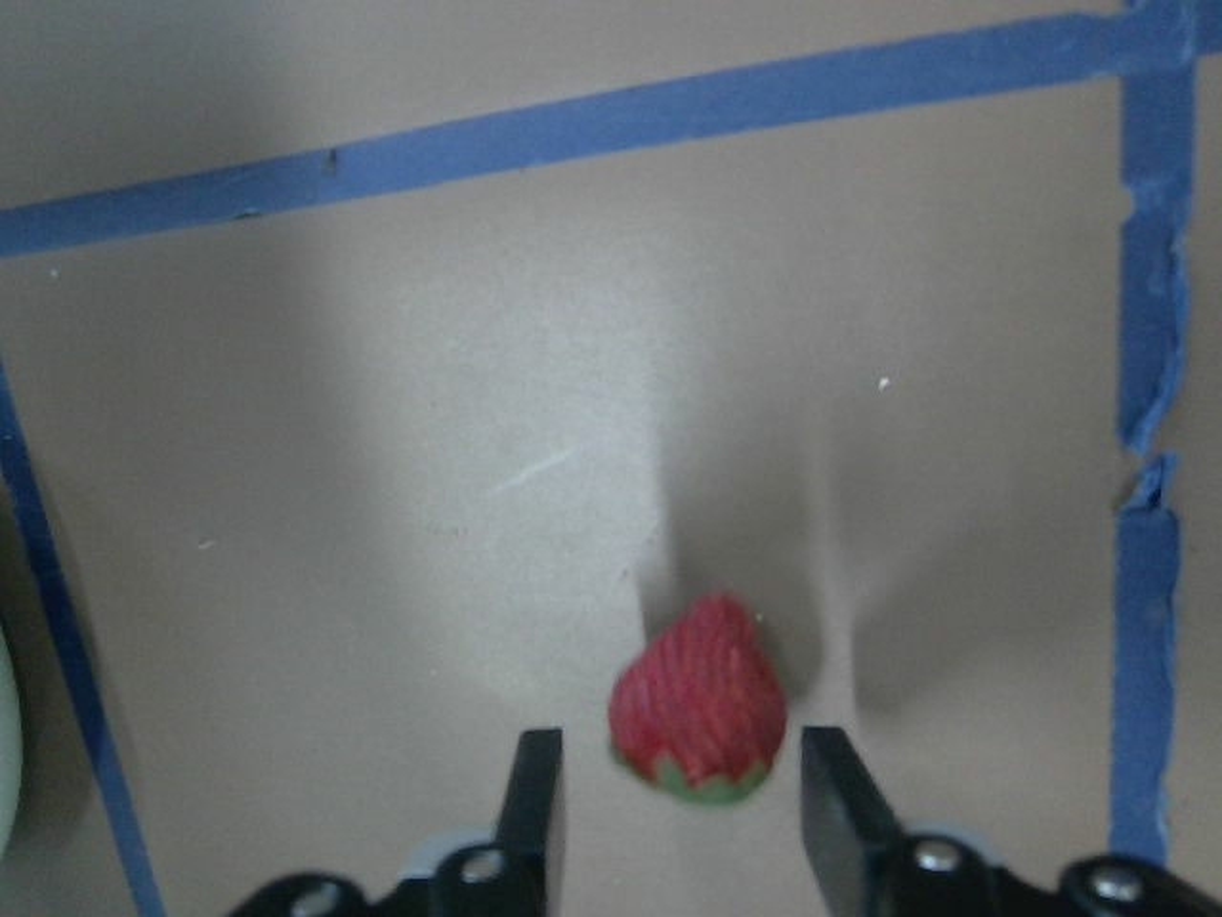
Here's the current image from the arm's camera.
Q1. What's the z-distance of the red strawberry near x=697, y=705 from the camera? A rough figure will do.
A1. It's roughly 15 cm from the lens.

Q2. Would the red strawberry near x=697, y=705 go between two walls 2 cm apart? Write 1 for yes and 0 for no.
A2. 0

